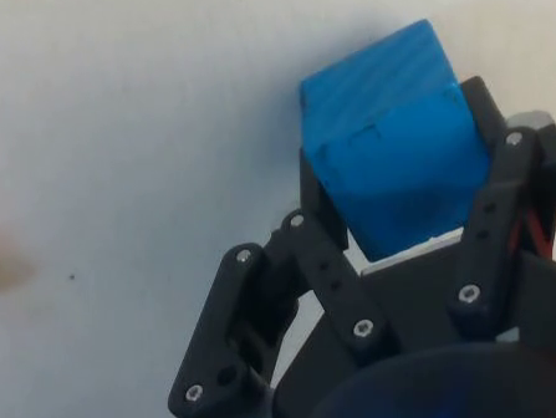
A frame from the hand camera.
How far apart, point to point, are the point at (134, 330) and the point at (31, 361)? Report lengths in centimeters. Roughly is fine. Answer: 6cm
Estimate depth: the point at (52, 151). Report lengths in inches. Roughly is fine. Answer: 12in
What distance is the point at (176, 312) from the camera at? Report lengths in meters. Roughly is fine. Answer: 0.36m
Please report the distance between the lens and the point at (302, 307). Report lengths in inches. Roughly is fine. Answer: 15in
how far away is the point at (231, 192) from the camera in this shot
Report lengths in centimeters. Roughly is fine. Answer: 33cm
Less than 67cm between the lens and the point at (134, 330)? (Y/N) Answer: Y
